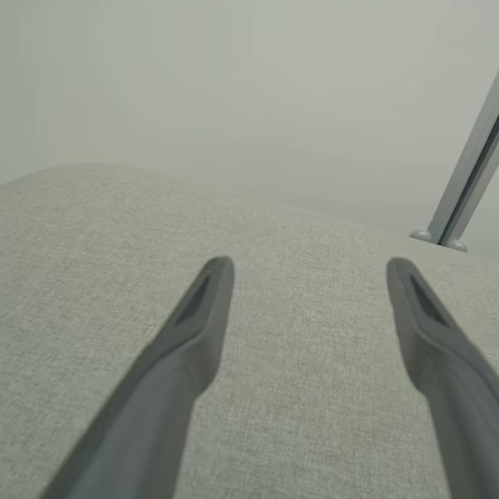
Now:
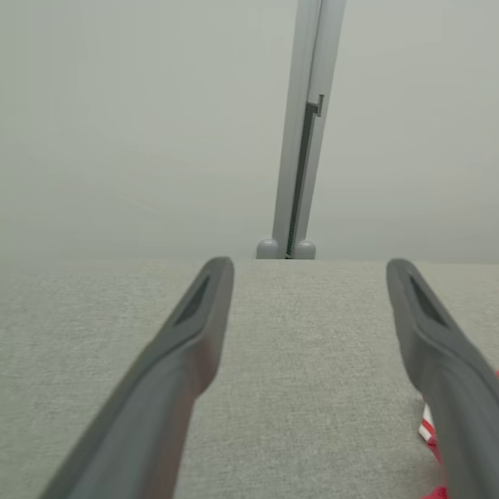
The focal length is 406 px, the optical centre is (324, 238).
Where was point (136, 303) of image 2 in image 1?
[350, 252]
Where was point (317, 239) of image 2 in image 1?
[471, 240]
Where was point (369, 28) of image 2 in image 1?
out of view
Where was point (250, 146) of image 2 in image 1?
[436, 136]
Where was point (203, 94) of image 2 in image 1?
[408, 80]
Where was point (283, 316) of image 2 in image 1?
[480, 299]
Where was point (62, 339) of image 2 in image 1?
[300, 265]
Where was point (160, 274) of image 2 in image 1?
[363, 233]
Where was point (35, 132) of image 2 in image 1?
[254, 89]
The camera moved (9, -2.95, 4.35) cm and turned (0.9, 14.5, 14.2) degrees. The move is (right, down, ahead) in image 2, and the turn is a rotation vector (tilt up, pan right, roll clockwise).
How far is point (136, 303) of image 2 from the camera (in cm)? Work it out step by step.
Same point in image 1: (350, 252)
Lens distortion: small
With the camera's turn undone = (350, 252) rotated by (-0.9, -14.5, -14.2) degrees = (251, 265)
Shift in x = 251 - 136 = 115 px
Pixels from centre = 251 - 324 = -73 px
Depth = (focal length × move right - pixels from centre × move ahead) / shift = (406 × 9 - (-73) × 4.35) / 115 = (3654 - (-317.55)) / 115 = 3971.55 / 115 = 34.5 cm
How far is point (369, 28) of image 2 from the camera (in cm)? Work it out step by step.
Same point in image 1: out of view, so can't triangulate
Estimated depth ≈ 63.6 cm
